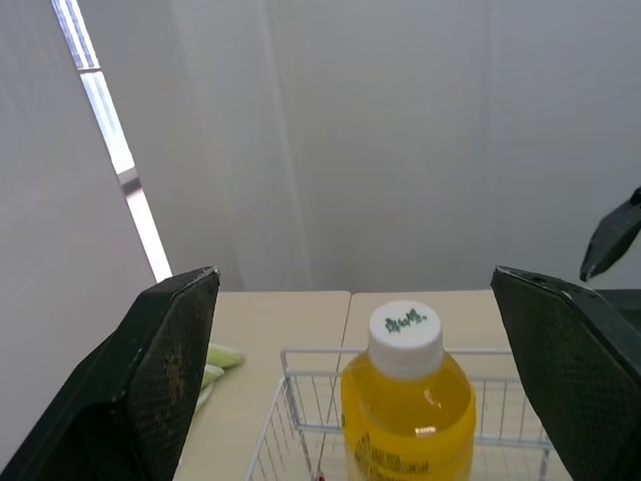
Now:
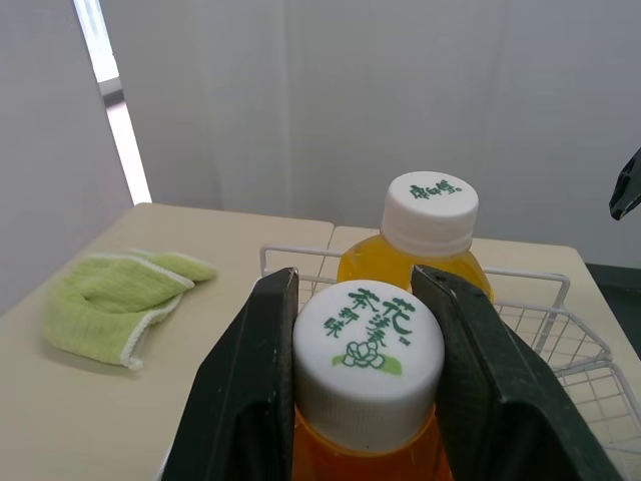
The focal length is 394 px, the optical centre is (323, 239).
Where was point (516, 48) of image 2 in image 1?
[501, 95]
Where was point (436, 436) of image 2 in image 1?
out of view
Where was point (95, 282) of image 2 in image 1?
hidden
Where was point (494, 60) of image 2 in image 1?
[482, 108]
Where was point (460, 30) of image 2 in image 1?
[446, 86]
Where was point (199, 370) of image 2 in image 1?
on the gripper
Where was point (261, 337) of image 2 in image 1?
on the gripper
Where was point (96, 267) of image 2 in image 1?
hidden
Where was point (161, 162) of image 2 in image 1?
[181, 242]
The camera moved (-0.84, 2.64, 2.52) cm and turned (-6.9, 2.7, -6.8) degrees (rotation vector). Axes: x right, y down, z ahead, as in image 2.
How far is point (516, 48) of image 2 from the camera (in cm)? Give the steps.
Match in image 1: (501, 95)
Lens distortion: small
Corrected for the turn = (501, 95) rotated by (6.9, -2.7, 6.8) degrees = (506, 65)
Parallax in y = 65 − 48 = 17 px
Pixels from centre = 65 − 239 = -174 px
Depth = (focal length × move down − pixels from centre × move ahead) / parallax = (394 × 2.64 − (-174) × 2.52) / 17 = (1040.16 − (-438.48)) / 17 = 1478.64 / 17 = 87.0 cm
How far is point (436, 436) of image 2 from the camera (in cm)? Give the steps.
Match in image 1: out of view, so can't triangulate
Estimated depth ≈ 7.9 cm
